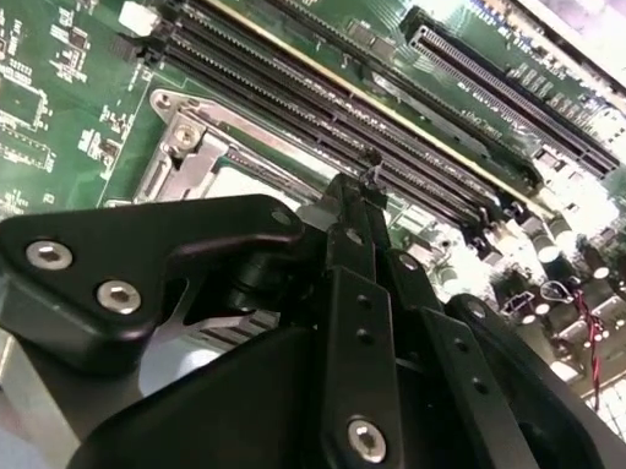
<question>Which object lies further away from the lens, the spot at pixel x=32, y=189 or the spot at pixel x=238, y=93?</question>
<answer>spot at pixel x=32, y=189</answer>
<question>What's farther from the viewpoint: the spot at pixel x=425, y=158 or the spot at pixel x=625, y=32?</question>
<answer>spot at pixel x=425, y=158</answer>
<question>How far is the spot at pixel x=172, y=234 to the spot at pixel x=32, y=189 (mm)?</question>
<answer>143</answer>
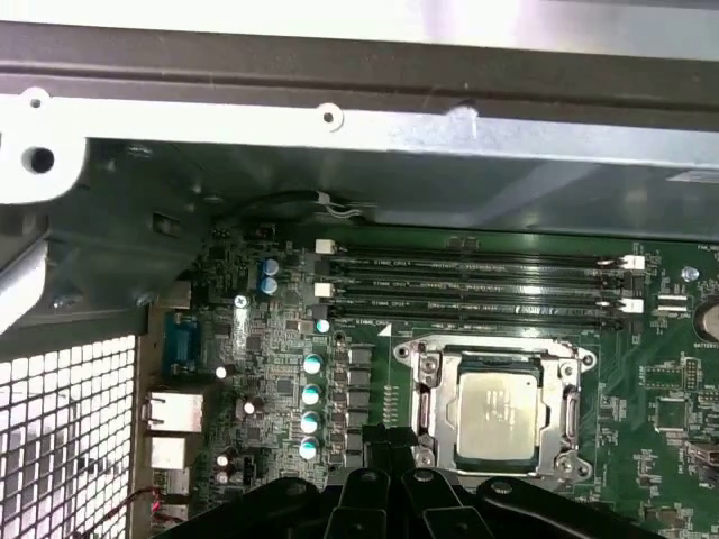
<question>Which object lies further away from the lens, the spot at pixel x=610, y=27 or the spot at pixel x=364, y=221?</question>
<answer>spot at pixel x=610, y=27</answer>
<question>What's farther from the viewpoint: the spot at pixel x=233, y=248 or the spot at pixel x=302, y=76?</question>
<answer>spot at pixel x=233, y=248</answer>
<question>How far is the spot at pixel x=71, y=437 to the spot at pixel x=364, y=221 (mm)?</question>
<answer>144</answer>
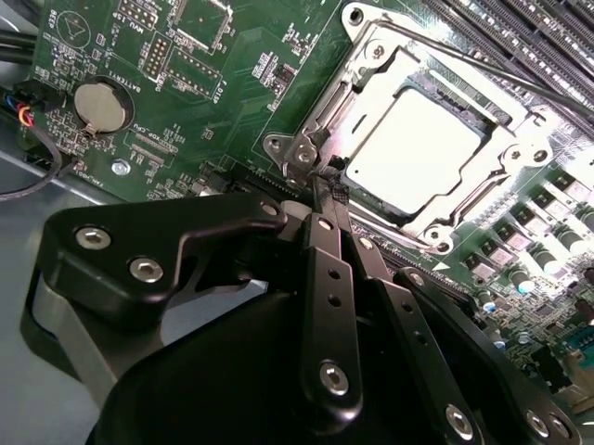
<question>Which object lies further away from the lens, the spot at pixel x=162, y=47 or the spot at pixel x=33, y=177?</question>
<answer>spot at pixel x=33, y=177</answer>
<question>What's farther from the viewpoint: the spot at pixel x=479, y=62 or the spot at pixel x=552, y=395?</question>
<answer>spot at pixel x=552, y=395</answer>
<question>How far is the spot at pixel x=479, y=16 to the spot at pixel x=552, y=395 (mm)?</question>
<answer>196</answer>
